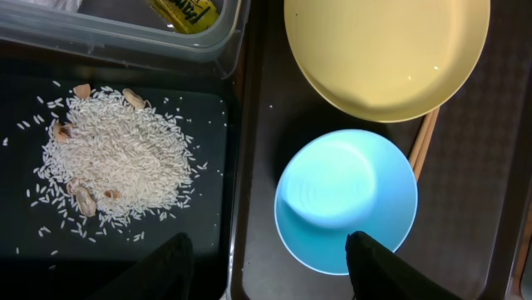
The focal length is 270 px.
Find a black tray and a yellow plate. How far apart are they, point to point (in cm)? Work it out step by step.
Black tray: pixel (89, 262), depth ≈ 24.0 cm
Yellow plate: pixel (386, 52), depth ≈ 25.0 cm
Difference across the image ≈ 33.2 cm
Depth difference = 25.0 − 24.0 = 1.0 cm
Straight-line distance = √(difference across the image² + depth difference²) = √(33.2² + 1.0²) = 33.2 cm
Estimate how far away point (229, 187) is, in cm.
24.7
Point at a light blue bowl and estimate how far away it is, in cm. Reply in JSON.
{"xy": [346, 192], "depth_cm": 26.1}
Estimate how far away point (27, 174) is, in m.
0.23
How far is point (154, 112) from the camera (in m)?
0.23
